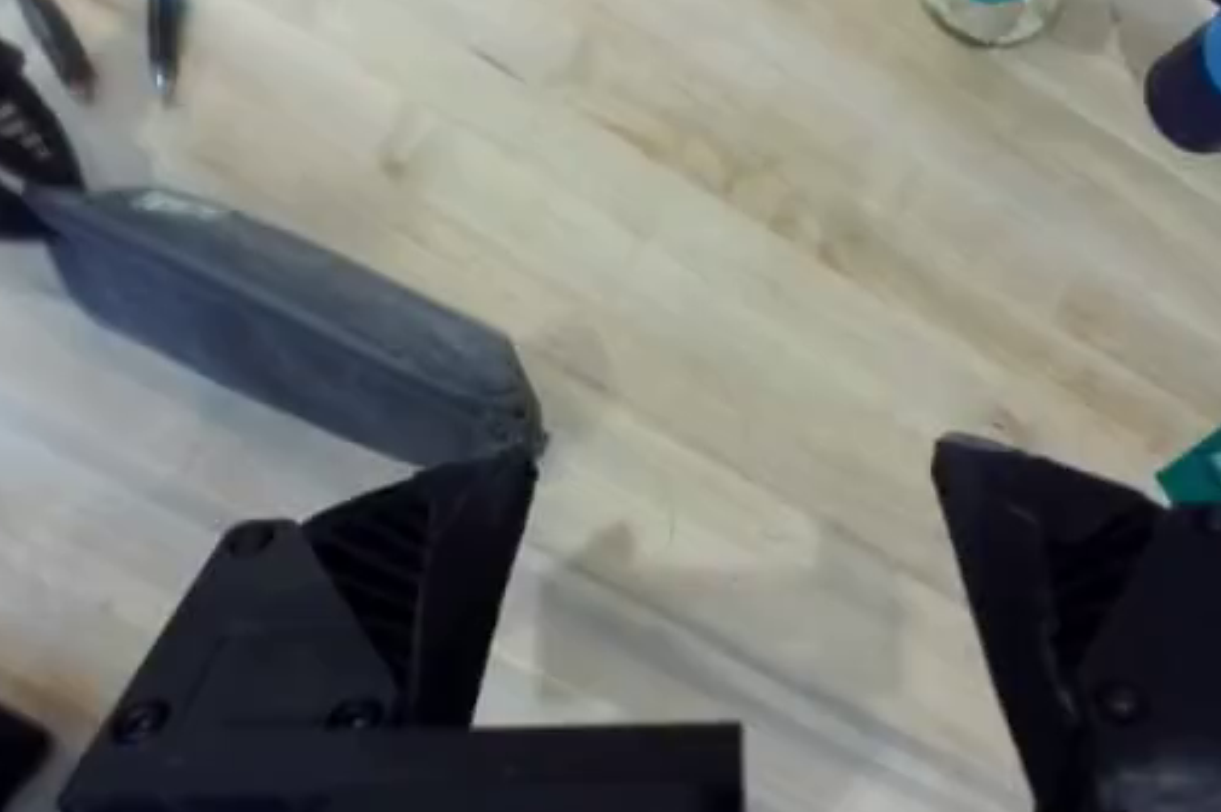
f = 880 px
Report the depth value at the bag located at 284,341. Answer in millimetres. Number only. 385
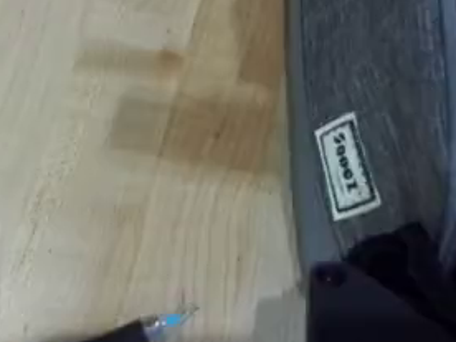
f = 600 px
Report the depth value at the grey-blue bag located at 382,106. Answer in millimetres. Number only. 209
